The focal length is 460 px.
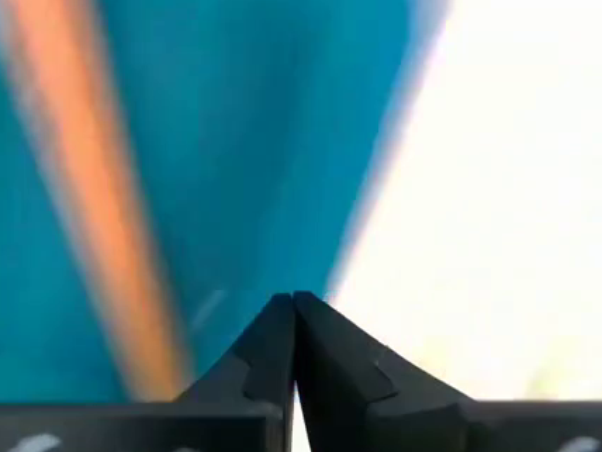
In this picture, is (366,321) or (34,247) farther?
(366,321)

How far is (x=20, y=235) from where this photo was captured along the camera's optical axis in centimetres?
15.3

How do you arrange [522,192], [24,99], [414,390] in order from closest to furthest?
[414,390] < [24,99] < [522,192]

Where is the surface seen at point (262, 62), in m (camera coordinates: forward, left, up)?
(0.157, 0.014, 0.056)

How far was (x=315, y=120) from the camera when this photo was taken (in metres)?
0.165

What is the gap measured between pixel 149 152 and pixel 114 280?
0.048m

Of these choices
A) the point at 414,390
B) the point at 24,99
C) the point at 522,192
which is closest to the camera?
the point at 414,390

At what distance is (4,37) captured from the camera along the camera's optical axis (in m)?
0.139

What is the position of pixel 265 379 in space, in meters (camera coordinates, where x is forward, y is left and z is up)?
(0.064, 0.005, -0.022)

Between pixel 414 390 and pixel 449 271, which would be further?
pixel 449 271

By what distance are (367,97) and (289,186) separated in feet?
0.138

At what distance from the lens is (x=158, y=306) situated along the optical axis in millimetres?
166

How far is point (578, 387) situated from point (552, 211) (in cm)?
8.4

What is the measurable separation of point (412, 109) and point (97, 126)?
112mm

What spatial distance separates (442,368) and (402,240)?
0.200ft

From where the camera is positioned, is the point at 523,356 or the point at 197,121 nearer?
the point at 197,121

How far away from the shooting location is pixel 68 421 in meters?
0.033

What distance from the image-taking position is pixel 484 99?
0.175m

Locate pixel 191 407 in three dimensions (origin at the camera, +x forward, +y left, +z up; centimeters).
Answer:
(3.5, 0.9, -1.4)

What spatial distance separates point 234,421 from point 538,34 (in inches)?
7.27

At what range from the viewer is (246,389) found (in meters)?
0.061

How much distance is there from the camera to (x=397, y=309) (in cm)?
18.9

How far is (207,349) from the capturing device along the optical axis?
0.580ft
